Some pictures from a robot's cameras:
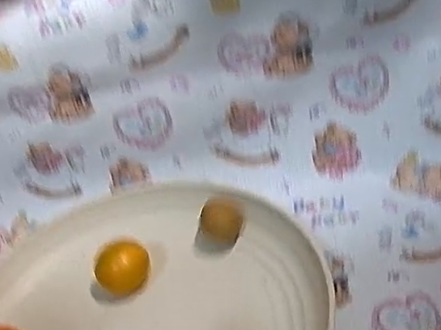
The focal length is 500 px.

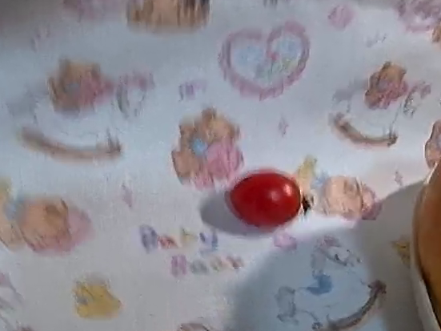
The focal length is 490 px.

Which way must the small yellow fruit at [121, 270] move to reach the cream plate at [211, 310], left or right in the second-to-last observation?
right

